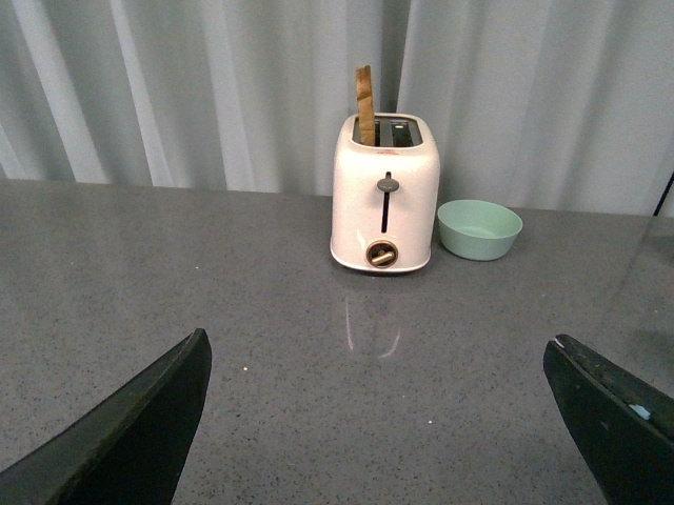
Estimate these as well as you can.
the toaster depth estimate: 48.1 cm
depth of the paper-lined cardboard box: not visible
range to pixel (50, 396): 38.6 cm
